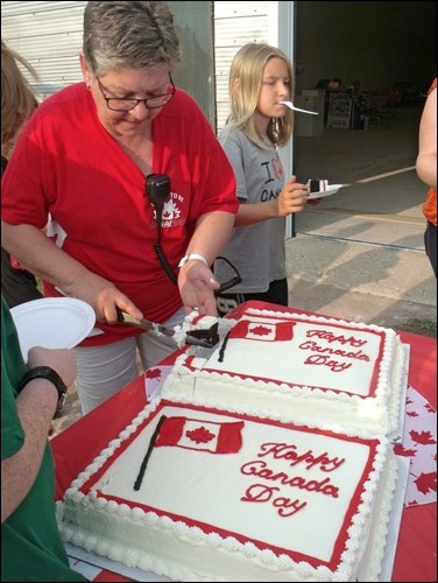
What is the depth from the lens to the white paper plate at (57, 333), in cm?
126.6
